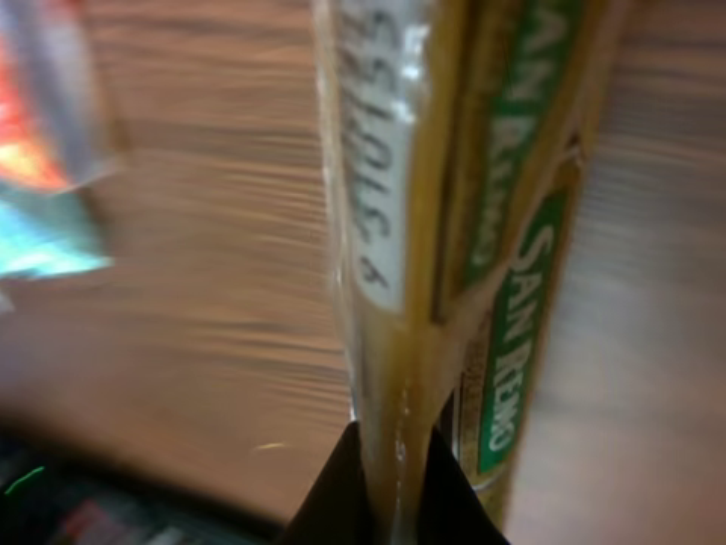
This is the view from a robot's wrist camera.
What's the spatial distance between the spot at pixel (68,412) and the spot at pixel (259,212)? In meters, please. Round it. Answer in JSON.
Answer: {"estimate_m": 0.30}
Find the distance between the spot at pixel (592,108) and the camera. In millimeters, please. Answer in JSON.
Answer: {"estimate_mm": 121}
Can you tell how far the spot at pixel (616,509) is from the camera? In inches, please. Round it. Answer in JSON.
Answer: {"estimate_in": 8}
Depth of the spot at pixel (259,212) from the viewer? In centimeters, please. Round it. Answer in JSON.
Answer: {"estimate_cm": 19}
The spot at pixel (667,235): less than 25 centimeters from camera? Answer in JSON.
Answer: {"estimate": true}
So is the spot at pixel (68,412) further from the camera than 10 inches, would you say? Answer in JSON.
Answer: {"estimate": true}
